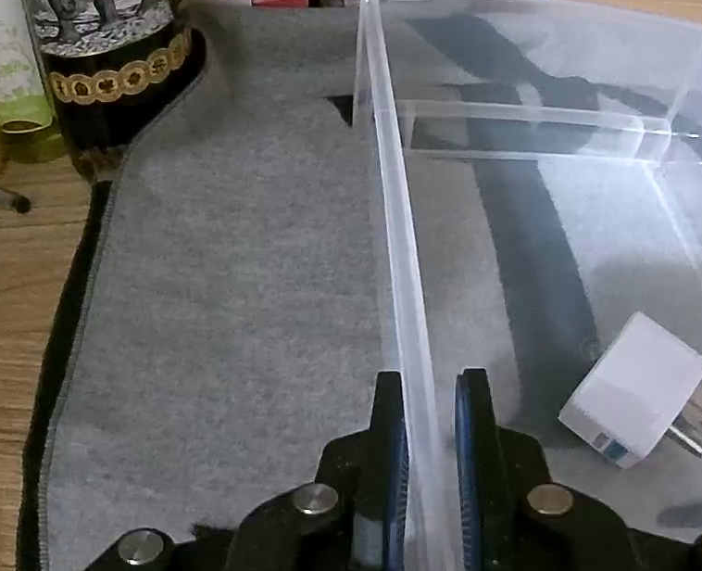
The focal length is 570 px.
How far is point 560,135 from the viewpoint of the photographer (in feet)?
0.802

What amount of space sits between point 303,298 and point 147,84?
4.30 inches

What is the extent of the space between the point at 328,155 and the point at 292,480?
5.51 inches

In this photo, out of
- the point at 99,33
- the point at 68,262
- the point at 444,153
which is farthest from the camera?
the point at 444,153

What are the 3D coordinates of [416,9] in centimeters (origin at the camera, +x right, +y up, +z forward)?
(2.3, 10.5, 19.9)

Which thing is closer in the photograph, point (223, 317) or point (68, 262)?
point (223, 317)

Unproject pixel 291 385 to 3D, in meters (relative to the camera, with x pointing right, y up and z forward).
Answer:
(-0.020, -0.032, 0.185)

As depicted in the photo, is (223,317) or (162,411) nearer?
(162,411)

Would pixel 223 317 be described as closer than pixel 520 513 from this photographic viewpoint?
No

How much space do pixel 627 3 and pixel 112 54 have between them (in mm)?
385

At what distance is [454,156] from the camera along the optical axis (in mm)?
248

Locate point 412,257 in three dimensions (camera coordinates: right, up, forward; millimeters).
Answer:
(13, 6, 118)

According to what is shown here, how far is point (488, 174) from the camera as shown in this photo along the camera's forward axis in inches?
9.58

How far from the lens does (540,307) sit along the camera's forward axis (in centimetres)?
20.3

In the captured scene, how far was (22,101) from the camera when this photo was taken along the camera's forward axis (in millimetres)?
236

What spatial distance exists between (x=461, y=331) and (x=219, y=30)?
18.5cm

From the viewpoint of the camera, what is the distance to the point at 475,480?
8.4cm

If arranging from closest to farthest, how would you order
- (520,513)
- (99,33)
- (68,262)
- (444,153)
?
(520,513), (99,33), (68,262), (444,153)

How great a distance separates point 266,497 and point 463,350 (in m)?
0.082

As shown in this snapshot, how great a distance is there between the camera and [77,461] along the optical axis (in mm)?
164

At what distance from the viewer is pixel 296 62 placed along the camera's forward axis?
0.268 meters

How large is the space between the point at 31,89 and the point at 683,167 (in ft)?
1.035

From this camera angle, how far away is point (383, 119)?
147 millimetres
